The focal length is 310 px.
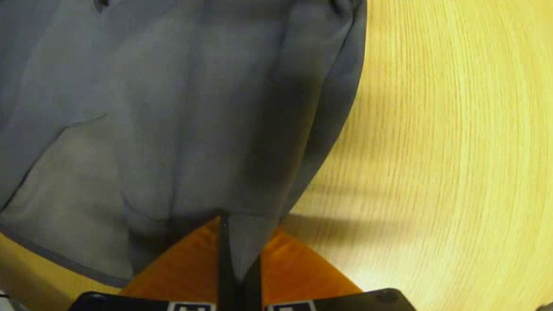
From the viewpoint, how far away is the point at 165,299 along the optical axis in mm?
84

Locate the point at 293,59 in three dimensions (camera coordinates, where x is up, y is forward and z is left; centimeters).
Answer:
(6.1, 16.4, -1.1)

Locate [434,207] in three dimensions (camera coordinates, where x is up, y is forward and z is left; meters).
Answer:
(-0.038, 0.157, -0.091)

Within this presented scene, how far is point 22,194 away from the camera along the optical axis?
15.6 cm

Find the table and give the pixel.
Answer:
(497, 77)

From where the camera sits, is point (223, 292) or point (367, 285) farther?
point (367, 285)

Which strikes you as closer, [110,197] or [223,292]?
[223,292]

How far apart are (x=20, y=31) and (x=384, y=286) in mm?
374

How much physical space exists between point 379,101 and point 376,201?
0.216 feet

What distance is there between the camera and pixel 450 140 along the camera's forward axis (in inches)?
6.42

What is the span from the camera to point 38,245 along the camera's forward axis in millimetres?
151

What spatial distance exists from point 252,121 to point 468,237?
15.4 cm

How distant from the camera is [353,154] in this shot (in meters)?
0.165

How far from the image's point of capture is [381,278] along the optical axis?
0.495 ft

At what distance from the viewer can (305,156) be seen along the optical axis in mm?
160

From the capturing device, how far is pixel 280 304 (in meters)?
0.080

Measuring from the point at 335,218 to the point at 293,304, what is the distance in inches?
3.29
